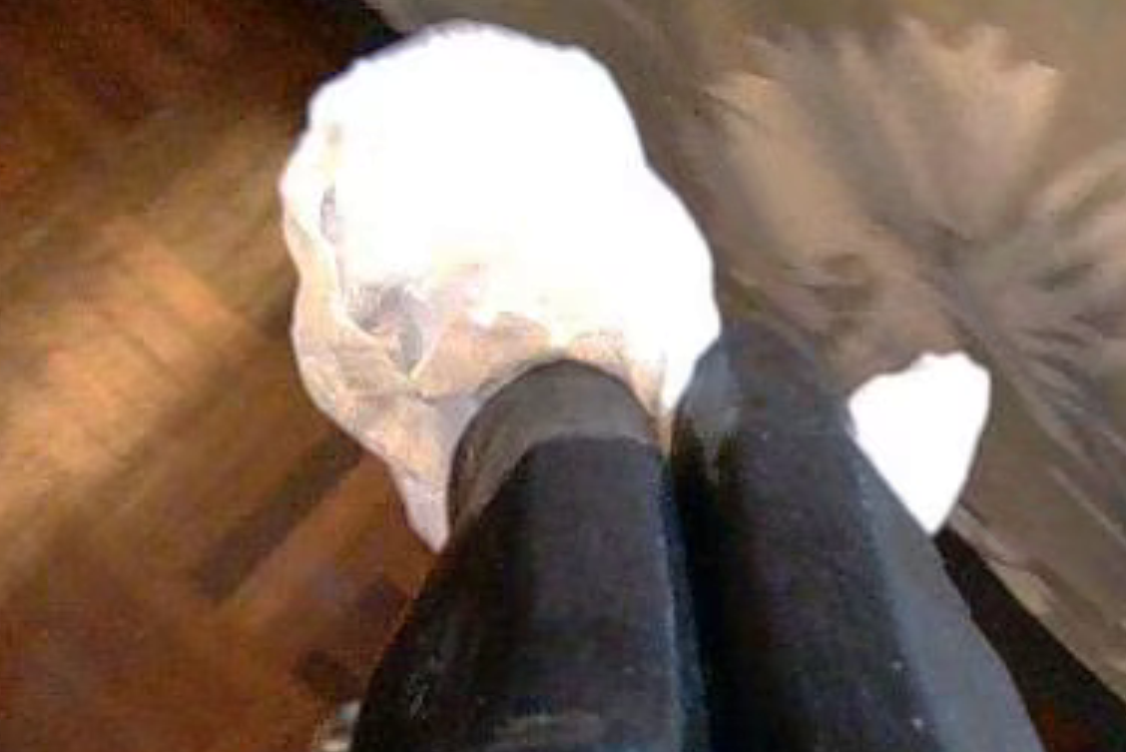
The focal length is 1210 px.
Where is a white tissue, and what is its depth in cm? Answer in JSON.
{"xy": [486, 229], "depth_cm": 9.3}
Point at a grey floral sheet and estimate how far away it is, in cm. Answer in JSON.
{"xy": [959, 94], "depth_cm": 29.5}
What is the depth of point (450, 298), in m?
0.09
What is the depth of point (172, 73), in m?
0.64
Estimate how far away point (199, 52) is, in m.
0.64
